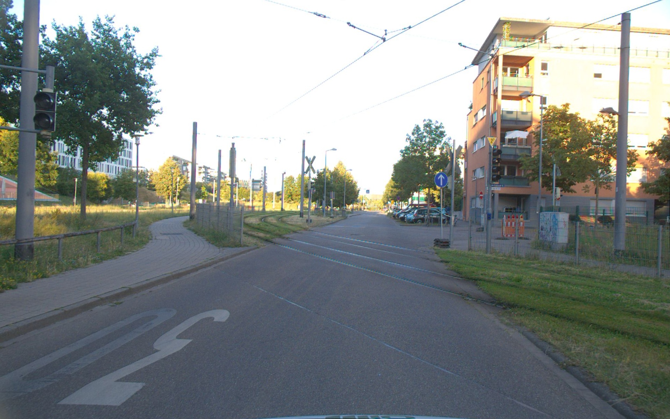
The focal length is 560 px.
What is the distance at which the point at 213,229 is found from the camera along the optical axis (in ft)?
73.8

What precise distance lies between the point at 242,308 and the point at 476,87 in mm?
55216

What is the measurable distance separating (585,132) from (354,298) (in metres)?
18.2

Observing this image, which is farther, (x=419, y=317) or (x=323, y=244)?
(x=323, y=244)

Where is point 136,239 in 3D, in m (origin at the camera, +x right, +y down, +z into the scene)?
(-6.64, 1.05, 18.39)

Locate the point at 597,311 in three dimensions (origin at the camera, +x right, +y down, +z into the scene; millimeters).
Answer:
(3776, 1476, 8291)

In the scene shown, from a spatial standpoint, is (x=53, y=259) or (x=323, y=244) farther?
(x=323, y=244)

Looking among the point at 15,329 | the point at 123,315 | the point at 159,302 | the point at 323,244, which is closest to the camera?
the point at 15,329

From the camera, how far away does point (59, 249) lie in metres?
13.8

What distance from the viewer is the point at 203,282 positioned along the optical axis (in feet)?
36.2

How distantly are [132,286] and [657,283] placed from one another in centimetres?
1071

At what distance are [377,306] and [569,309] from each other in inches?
112

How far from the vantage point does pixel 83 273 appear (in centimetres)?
1082

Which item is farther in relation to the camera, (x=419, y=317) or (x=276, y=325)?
(x=419, y=317)

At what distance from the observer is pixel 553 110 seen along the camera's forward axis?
43.4 meters

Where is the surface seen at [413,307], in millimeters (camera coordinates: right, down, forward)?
(1128, 1488, 8703)

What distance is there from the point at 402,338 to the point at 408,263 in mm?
9077

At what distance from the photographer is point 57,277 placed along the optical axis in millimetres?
10389

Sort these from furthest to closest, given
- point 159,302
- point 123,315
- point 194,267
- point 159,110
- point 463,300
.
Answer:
point 159,110 → point 194,267 → point 463,300 → point 159,302 → point 123,315

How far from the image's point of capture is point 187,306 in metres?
8.49

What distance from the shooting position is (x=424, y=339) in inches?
257

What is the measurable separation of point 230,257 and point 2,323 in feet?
30.1

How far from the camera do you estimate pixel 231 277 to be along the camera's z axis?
38.6 feet
